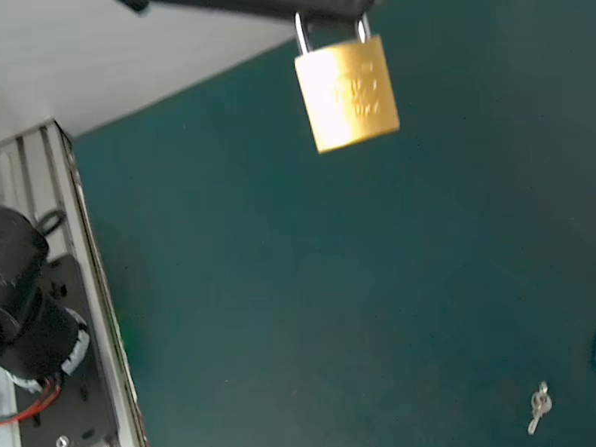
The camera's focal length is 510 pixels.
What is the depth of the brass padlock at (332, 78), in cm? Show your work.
True span ~ 2.5 cm
Opposite edges: (300, 87), (387, 65)
Span in pixels = sqrt((387 - 300)**2 + (87 - 65)**2) = 90 px
Distance from the camera = focal length * true span / span in pixels = 510 * 2.5 / 90 = 14.2 cm
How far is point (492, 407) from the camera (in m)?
0.374
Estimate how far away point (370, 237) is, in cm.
47.1
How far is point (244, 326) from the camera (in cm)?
43.9
